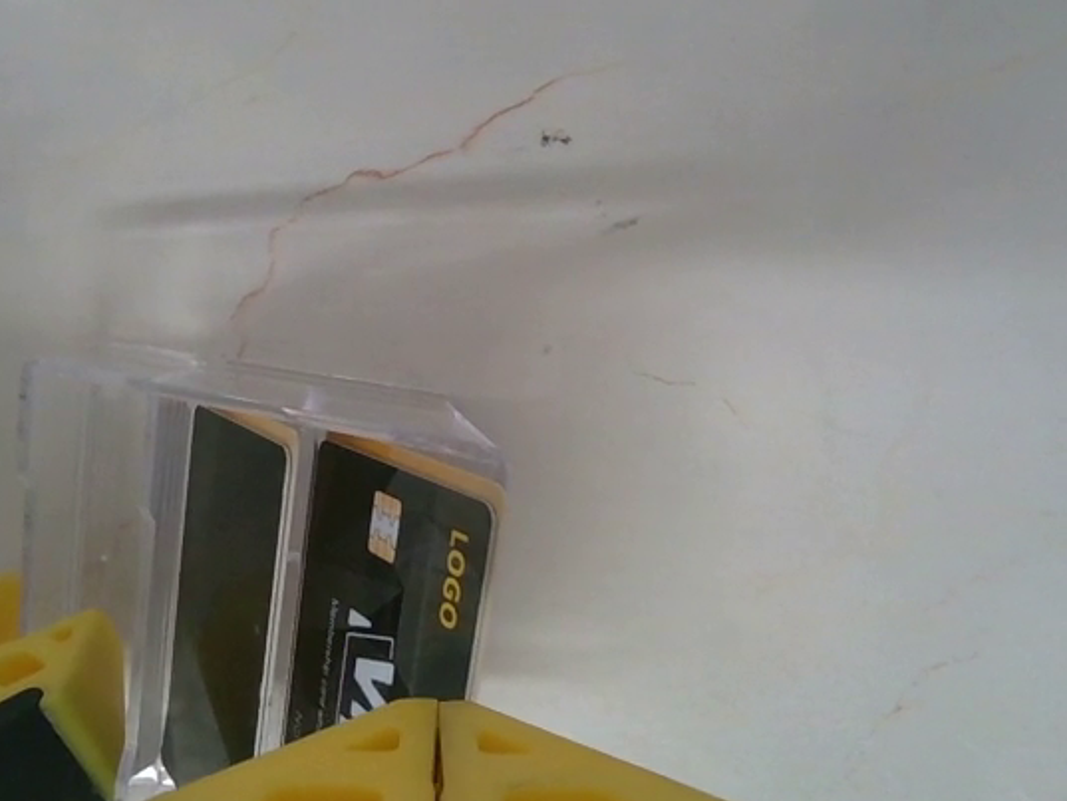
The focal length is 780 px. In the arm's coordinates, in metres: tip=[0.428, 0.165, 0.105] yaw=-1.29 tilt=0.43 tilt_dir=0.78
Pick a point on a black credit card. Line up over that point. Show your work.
Black credit card: at (400, 521)
Where the gripper would land: (521, 567)
Offset right in the picture ≈ -0.013 m
Offset up in the picture ≈ 0.020 m
Picture right, in the arm's axes = (cos(yaw), sin(yaw)) = (cos(-1.29), sin(-1.29)) = (0.277, -0.961)
Picture up, in the arm's axes = (-sin(yaw), cos(yaw)) = (0.961, 0.277)
Move = offset right × picture right + offset up × picture up = -0.013 × (0.277, -0.961) + 0.020 × (0.961, 0.277) = (0.016, 0.018) m
Goal = tip + move = (0.428, 0.165) + (0.016, 0.018) = (0.444, 0.183) m
Distance to move = √(0.016² + 0.018²) = 0.024 m
Lined up before the move (within 0.02 m)? 0.024 ≥ 0.02, so no
